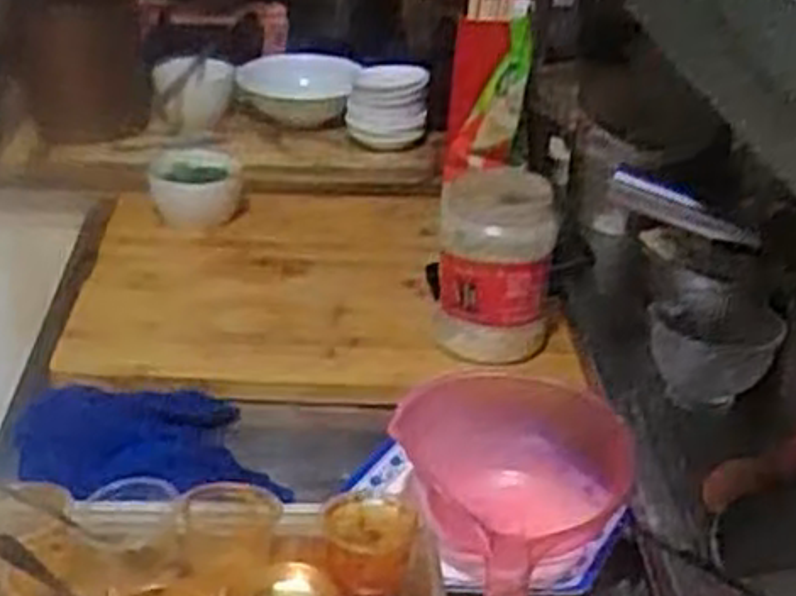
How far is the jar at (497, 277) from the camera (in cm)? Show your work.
Endpoints: (500, 166), (495, 365)
True size ≈ 17.6 cm
Size in pixels = √((500 - 495)² + (365 - 166)²) = 199 px
Focal length ≈ 1210 px
Depth = focal length · true size / size in pixels = 1210 · 17.6 / 199 = 107.0 cm
